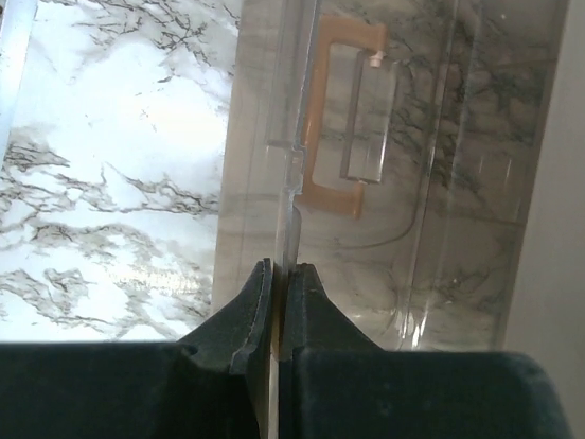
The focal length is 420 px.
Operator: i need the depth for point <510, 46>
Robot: approximately 13.3 in
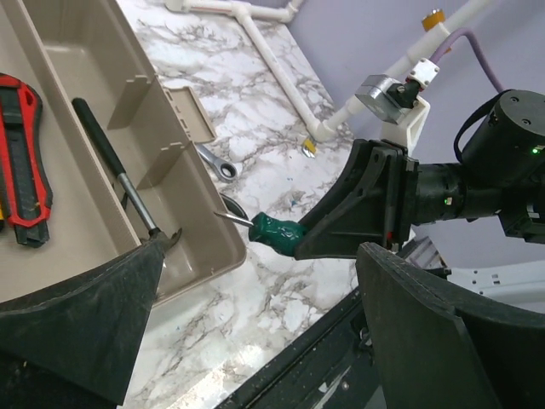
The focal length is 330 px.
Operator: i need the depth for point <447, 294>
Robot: approximately 3.4 in
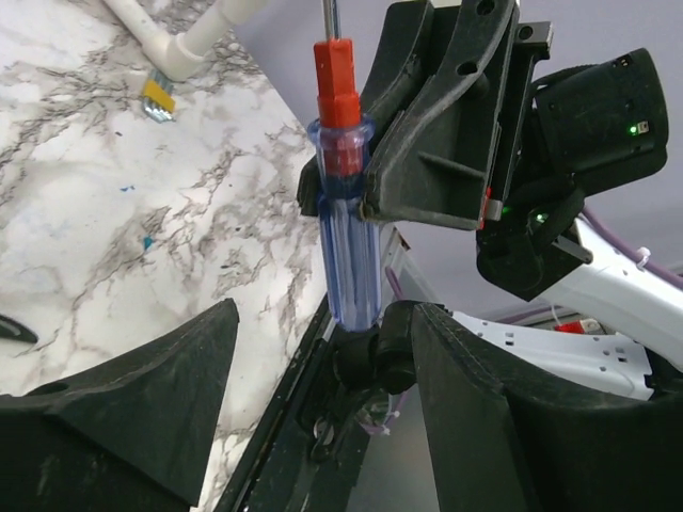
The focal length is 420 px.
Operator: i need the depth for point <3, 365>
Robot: approximately 10.8 in
